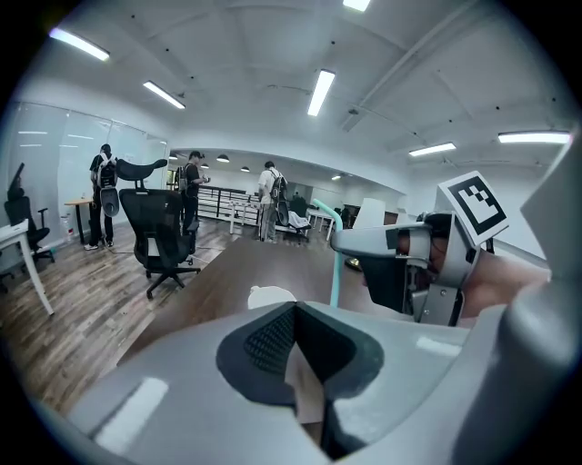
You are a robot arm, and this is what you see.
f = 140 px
Q: Next: depth of pixel column 174, row 279 minus depth of the cup seen at column 270, row 295.
A: About 2.7 feet
Q: Tell me how far into the scene pixel column 343, row 192 sits, measured from the camera.
A: About 15.9 feet
Q: I want to know how far pixel column 229, row 172 is from the camera.
A: About 14.8 feet
Q: Is pixel column 255, row 173 or pixel column 307, row 262 the nearer one?
A: Pixel column 307, row 262
Q: If I'm looking through this camera, how far away is pixel column 400, row 153?
A: About 10.2 feet
Q: How far apart are the cup seen at column 270, row 295 and pixel column 174, row 279 in real space, point to point?
A: About 4.7 feet
